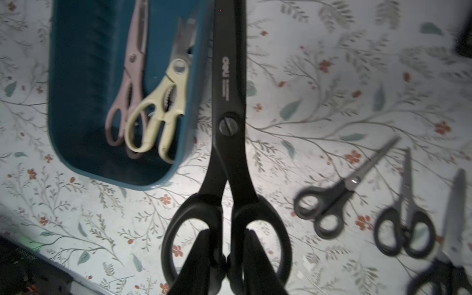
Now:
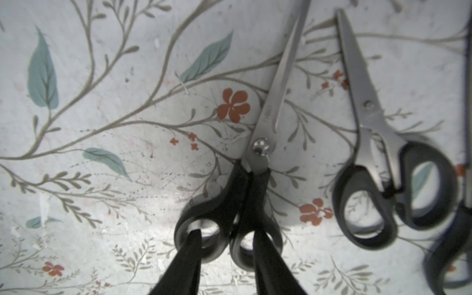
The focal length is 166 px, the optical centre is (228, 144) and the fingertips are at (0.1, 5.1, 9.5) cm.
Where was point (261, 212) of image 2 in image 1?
[341, 208]
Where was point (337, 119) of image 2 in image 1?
[392, 185]
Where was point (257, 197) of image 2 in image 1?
[343, 200]
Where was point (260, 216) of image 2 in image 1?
[341, 210]
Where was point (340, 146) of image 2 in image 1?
[389, 197]
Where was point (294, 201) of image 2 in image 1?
[357, 211]
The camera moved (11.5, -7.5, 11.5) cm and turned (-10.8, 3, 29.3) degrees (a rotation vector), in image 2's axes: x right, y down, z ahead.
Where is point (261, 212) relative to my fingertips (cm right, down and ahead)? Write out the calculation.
Same point in image 1: (341, 208)
Lens distortion: small
With the camera's turn undone = (341, 208) rotated by (10.8, -3, -29.3) degrees = (335, 117)
Shift in y = 117 - 212 = -95 px
Pixels from centre = 117 - 144 = -27 px
Depth = (focal length * move down - pixels from centre * move ahead) / shift = (166 * (-7.5) - (-27) * 11.5) / (-95) = (-1245 - (-310.5)) / (-95) = -934.5 / (-95) = 9.8 cm
Right of the camera: about 2.0 cm
Down from the camera: about 3.7 cm
Offset = (right, down, depth) - fingertips = (2.0, 3.7, 9.8) - (0.1, 5.1, 9.5) = (1.9, -1.4, 0.3) cm
Between the fingers? maybe
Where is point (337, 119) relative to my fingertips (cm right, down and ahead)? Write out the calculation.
Same point in image 1: (392, 185)
Lens distortion: small, but non-square pixels can throw off triangulation
Depth by eye: about 8.1 cm
Right of the camera = (x - centre x) * depth / focal length = (337 - 228) * 8.1 / 166 = 5.3 cm
Down from the camera = (y - centre y) * depth / focal length = (119 - 144) * 8.1 / 166 = -1.2 cm
Offset = (right, down, depth) - fingertips = (5.3, -1.2, 8.1) - (0.1, 5.1, 9.5) = (5.2, -6.3, -1.4) cm
Between the fingers? no
